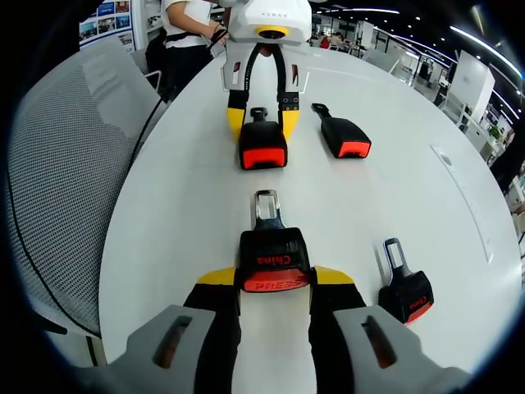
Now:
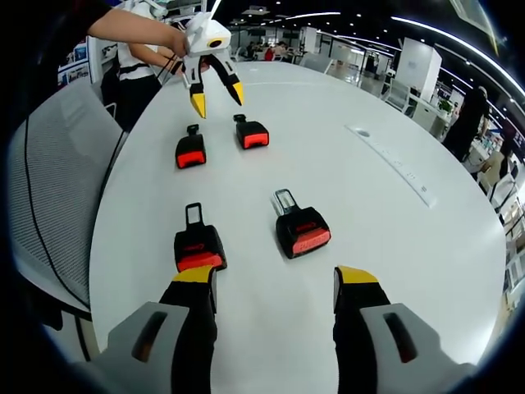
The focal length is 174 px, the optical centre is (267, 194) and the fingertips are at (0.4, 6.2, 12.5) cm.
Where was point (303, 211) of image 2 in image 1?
[415, 276]
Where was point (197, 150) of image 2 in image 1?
[274, 147]
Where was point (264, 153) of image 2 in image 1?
[361, 167]
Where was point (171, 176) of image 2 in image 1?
[230, 175]
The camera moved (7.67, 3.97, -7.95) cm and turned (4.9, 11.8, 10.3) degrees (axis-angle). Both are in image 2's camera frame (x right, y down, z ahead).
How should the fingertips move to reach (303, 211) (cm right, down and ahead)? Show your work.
Same point in image 1: (415, 276)
Lens distortion: too large to triangulate
Depth by eye ≈ 18.9 cm
Right of the camera = (x - centre x) * depth / focal length = (303 - 267) * 18.9 / 174 = 3.9 cm
Down from the camera = (y - centre y) * depth / focal length = (211 - 194) * 18.9 / 174 = 1.8 cm
From the fingertips = (right, down, depth) - fingertips = (3.9, 1.8, 18.9) - (0.4, 6.2, 12.5) = (3.5, -4.4, 6.4) cm
If I closed now, would that point be between the fingertips? no
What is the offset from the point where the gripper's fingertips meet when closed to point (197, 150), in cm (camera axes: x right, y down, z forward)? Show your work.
Same point in image 1: (274, 147)
Lens distortion: too large to triangulate
Depth by eye ≈ 25.3 cm
Right of the camera ≈ -11.1 cm
Down from the camera ≈ -7.0 cm
From the fingertips = (right, down, depth) - fingertips = (-11.1, -7.0, 25.3) - (0.4, 6.2, 12.5) = (-11.5, -13.2, 12.8) cm
If I closed now, would that point be between the fingertips? no
